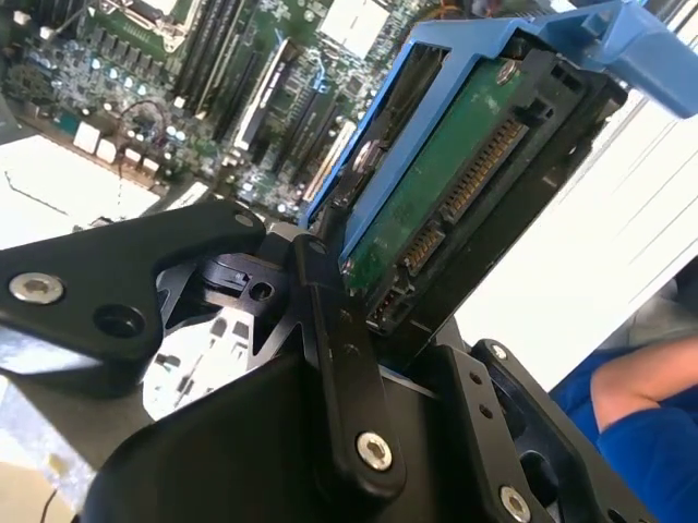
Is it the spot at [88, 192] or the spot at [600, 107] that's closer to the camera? The spot at [600, 107].
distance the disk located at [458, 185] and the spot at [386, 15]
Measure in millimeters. About 325mm.
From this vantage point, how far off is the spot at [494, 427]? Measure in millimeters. About 87mm.
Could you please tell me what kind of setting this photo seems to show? It looks like an indoor workspace with exposed computer hardware.
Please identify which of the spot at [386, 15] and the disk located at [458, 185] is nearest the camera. The disk located at [458, 185].
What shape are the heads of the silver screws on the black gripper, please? They are round.
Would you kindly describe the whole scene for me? A black mechanical gripper is in the foreground, next to a hard drive in a blue caddy with its green circuit board showing. Behind them is a large circuit board with many slots and connectors. Part of a person in blue clothing can be seen at the right edge.
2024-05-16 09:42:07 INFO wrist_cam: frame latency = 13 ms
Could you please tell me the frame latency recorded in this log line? It is 13 ms.
